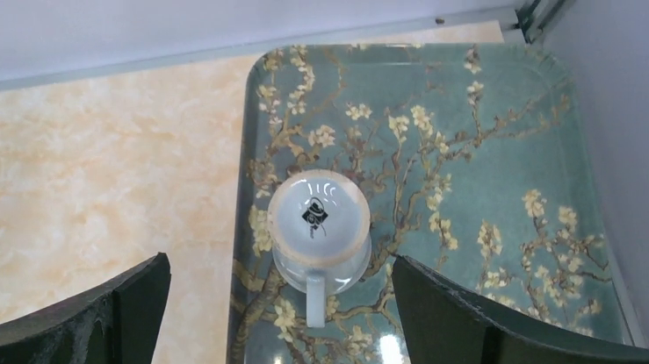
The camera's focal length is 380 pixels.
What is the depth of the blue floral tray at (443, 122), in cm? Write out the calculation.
Physical size ≈ 31.4 cm
Opposite edges: (236, 232), (602, 232)
Size in the image = 602 − 236 = 366 px
Depth = focal length × physical size ÷ size in the image = 380 × 31.4 ÷ 366 = 32.6 cm
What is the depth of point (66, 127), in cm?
39.3
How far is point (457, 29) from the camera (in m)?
0.402
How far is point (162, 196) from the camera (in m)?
0.366
